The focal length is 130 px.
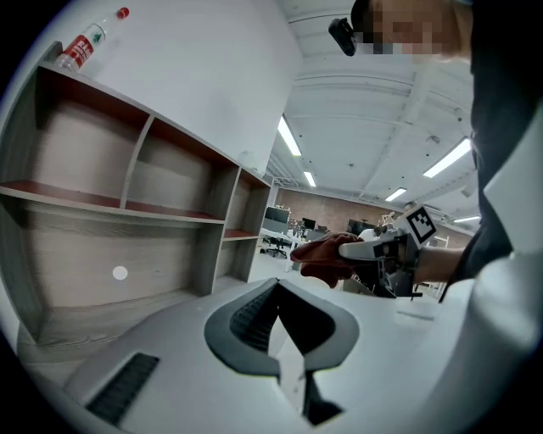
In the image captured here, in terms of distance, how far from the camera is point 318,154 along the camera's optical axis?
2.993m

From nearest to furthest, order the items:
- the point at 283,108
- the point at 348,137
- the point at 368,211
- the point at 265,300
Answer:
the point at 265,300
the point at 283,108
the point at 348,137
the point at 368,211

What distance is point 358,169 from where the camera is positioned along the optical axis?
2.987 metres

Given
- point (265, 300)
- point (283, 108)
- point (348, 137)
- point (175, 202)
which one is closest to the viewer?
point (265, 300)

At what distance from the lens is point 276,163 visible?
386.7 centimetres

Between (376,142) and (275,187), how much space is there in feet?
13.107

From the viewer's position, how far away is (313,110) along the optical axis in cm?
168.6

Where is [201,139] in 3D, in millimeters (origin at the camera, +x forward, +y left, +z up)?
(290, 193, 209)

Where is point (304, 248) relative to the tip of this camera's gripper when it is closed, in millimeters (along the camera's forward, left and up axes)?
(130, -53, -9)

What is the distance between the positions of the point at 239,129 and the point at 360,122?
7.327 feet

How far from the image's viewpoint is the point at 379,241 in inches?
6.91

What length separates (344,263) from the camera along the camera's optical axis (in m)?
0.202

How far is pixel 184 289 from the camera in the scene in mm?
450

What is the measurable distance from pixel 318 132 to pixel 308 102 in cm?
75.9

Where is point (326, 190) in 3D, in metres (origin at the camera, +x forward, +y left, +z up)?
(4.774, -2.096, 1.031)

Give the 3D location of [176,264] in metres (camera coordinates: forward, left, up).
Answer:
(0.421, 0.384, -0.193)

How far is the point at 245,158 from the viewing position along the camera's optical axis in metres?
0.499

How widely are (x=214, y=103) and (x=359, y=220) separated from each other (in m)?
5.269

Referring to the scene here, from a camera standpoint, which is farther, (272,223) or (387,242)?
(272,223)

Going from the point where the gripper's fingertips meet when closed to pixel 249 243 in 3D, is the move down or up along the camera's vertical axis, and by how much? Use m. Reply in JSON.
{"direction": "down", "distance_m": 0.099}

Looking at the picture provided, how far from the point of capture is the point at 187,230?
448 millimetres

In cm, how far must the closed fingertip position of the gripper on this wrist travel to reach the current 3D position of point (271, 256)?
351.2

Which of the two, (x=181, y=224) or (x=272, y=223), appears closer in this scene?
(x=181, y=224)

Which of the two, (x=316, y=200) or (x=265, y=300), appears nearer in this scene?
(x=265, y=300)

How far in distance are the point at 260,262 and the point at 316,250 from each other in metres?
2.851

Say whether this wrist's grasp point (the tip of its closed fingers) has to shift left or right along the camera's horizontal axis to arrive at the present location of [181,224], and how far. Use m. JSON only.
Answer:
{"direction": "left", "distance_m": 0.342}

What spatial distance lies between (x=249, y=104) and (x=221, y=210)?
57.7 cm
